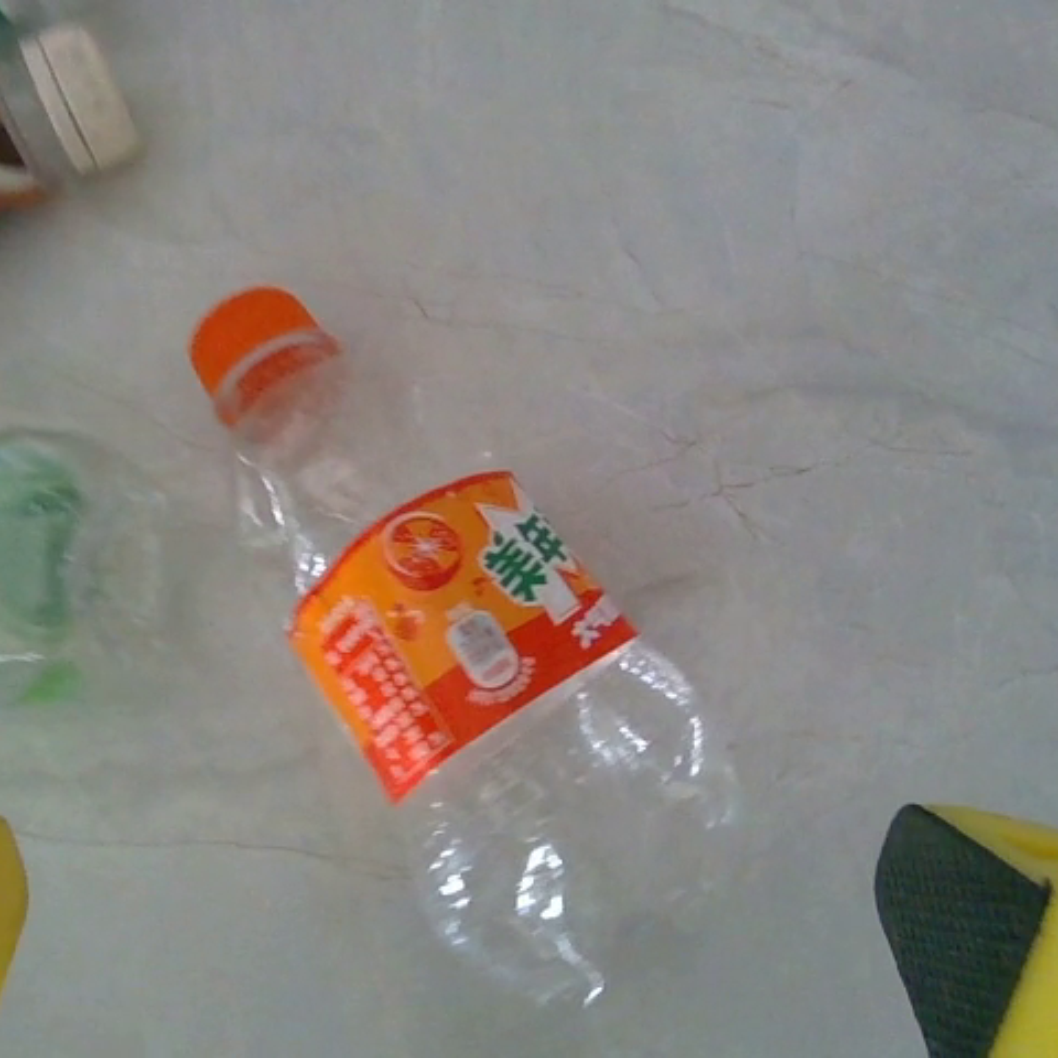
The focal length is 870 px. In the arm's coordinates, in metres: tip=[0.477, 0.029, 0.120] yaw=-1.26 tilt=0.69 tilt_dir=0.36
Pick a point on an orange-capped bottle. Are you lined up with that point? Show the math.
Orange-capped bottle: at (470, 686)
Going straight down, the gripper lands at: (464, 813)
Error right in the image: about 0.001 m
Error up in the image: about 0.021 m
Image right, in the arm's axes = (cos(yaw), sin(yaw)) = (cos(-1.26), sin(-1.26)) = (0.306, -0.952)
Image up, in the arm's axes = (-sin(yaw), cos(yaw)) = (0.952, 0.306)
Move = error right * image right + error up * image up = 0.001 * (0.306, -0.952) + 0.021 * (0.952, 0.306) = (0.020, 0.005) m
Goal = tip + move = (0.477, 0.029) + (0.020, 0.005) = (0.497, 0.034) m
Distance to move = sqrt(0.020^2 + 0.005^2) = 0.021 m
Lined up (within 0.02 m)? 0.021 >= 0.02, so no
